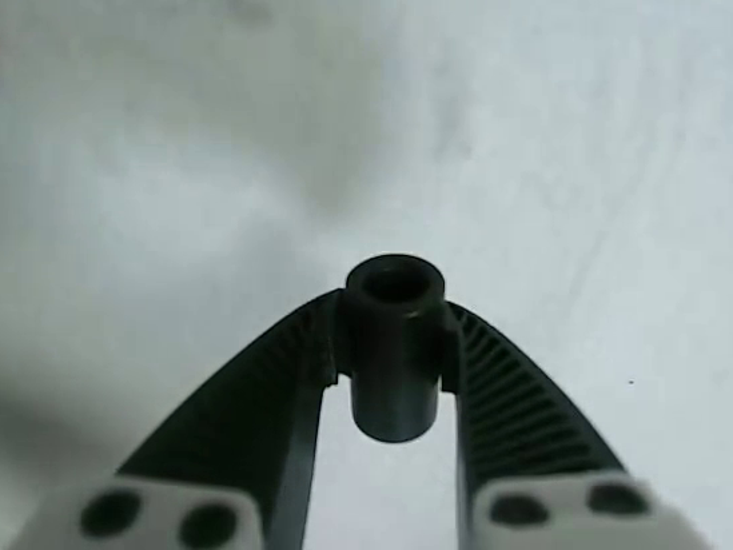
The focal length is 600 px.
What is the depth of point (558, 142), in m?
0.15
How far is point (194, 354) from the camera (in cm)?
17.4
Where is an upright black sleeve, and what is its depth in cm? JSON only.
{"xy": [395, 365], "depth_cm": 12.2}
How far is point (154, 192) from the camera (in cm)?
15.5
